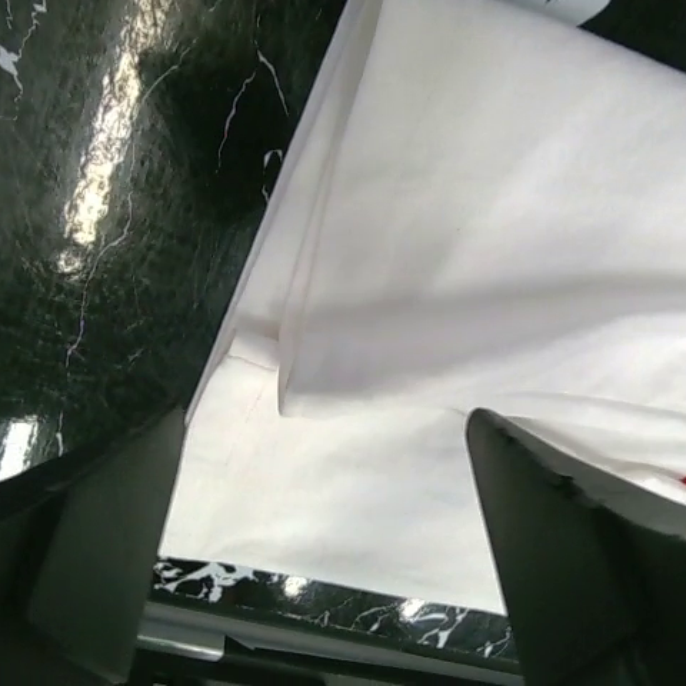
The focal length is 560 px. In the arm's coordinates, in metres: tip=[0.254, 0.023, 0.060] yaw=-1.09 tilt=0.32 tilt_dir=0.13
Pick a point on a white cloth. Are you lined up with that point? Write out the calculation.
White cloth: pixel (522, 222)
Spot straight below the gripper: (311, 333)
Offset right in the picture ≈ 0.068 m
Offset up in the picture ≈ 0.037 m
Picture right, in the arm's axes = (cos(yaw), sin(yaw)) = (cos(-1.09), sin(-1.09)) = (0.462, -0.887)
Picture up, in the arm's axes = (-sin(yaw), cos(yaw)) = (0.887, 0.462)
Move = offset right × picture right + offset up × picture up = 0.068 × (0.462, -0.887) + 0.037 × (0.887, 0.462) = (0.064, -0.043) m
Goal = tip + move = (0.254, 0.023) + (0.064, -0.043) = (0.318, -0.020) m
Length of the move = √(0.064² + (-0.043)²) = 0.077 m
Lined up (within 0.02 m)? 0.077 ≥ 0.02, so no
